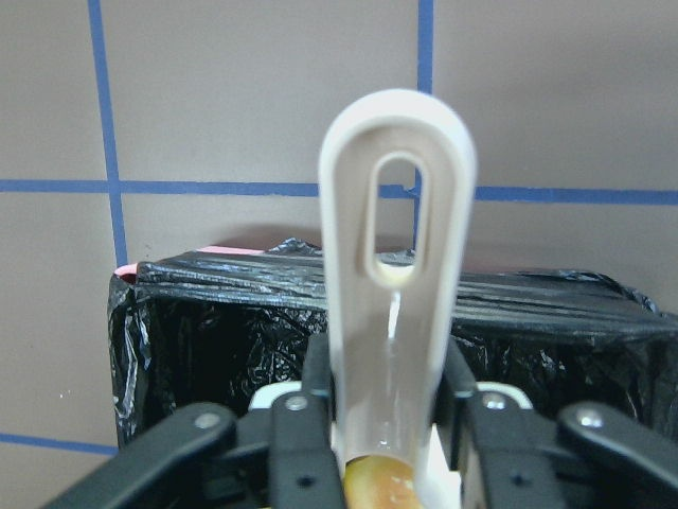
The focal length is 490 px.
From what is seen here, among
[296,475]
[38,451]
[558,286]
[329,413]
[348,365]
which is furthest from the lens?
[38,451]

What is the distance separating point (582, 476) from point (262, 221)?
28.4 cm

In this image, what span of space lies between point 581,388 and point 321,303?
0.178m

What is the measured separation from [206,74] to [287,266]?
152 millimetres

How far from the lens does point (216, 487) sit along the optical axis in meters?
0.100

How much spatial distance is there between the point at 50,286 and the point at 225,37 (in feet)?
0.788

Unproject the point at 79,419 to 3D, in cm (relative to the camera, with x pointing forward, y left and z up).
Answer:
(42.2, 22.8, -14.4)

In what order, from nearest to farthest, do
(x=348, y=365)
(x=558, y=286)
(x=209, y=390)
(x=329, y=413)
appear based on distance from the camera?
(x=329, y=413), (x=348, y=365), (x=558, y=286), (x=209, y=390)

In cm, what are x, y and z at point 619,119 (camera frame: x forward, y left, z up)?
(30.5, -17.2, 8.3)

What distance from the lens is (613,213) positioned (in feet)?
1.040

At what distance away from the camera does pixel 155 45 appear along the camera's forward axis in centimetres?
33.9

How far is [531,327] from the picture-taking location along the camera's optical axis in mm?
254

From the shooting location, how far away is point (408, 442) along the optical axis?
0.148m

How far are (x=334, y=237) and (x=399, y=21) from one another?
255 millimetres

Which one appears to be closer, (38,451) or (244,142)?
(244,142)

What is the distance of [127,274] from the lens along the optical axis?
275mm

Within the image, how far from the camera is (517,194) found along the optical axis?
0.324m

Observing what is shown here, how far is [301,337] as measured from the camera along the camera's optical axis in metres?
0.355

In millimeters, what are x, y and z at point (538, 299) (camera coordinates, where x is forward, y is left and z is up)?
(272, -108, -26)

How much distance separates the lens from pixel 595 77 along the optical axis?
0.993ft

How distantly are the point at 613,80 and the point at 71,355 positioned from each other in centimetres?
44.9

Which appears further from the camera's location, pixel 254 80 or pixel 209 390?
pixel 209 390
